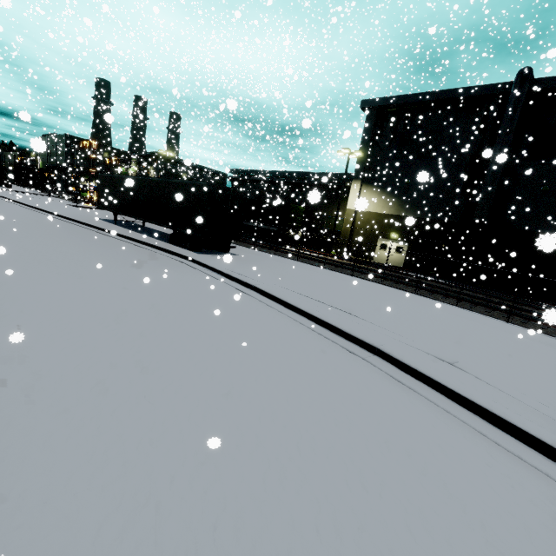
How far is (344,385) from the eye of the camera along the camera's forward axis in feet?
16.1

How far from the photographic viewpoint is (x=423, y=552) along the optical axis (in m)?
2.46

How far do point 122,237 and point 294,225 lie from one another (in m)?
15.3

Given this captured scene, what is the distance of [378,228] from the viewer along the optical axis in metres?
28.9

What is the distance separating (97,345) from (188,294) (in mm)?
3787

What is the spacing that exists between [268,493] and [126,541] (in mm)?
1232

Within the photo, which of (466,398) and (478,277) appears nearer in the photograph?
(466,398)

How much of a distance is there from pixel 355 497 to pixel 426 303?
38.4ft

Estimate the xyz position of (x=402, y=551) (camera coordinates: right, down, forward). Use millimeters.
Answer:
(1091, 2392, 2434)

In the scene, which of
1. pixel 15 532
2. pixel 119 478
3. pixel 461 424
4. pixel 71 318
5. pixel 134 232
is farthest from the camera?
pixel 134 232

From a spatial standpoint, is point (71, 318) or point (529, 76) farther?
point (529, 76)

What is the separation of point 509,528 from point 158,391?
4.27m

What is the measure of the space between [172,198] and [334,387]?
14.8m

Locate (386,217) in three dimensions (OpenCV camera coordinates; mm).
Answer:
(11027, -6156, 28344)

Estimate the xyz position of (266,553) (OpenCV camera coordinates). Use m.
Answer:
(-0.09, 2.22, 2.24)

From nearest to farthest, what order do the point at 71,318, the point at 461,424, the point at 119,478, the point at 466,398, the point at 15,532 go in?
1. the point at 15,532
2. the point at 119,478
3. the point at 461,424
4. the point at 466,398
5. the point at 71,318

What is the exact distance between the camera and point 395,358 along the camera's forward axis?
19.3ft

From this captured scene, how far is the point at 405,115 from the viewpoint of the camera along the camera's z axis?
26.7m

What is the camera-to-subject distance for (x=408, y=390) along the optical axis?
5.12 m

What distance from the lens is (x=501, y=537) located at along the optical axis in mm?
2705

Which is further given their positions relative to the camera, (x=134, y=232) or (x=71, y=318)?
(x=134, y=232)

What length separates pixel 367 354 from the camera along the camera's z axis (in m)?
6.27

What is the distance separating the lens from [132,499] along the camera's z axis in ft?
8.09
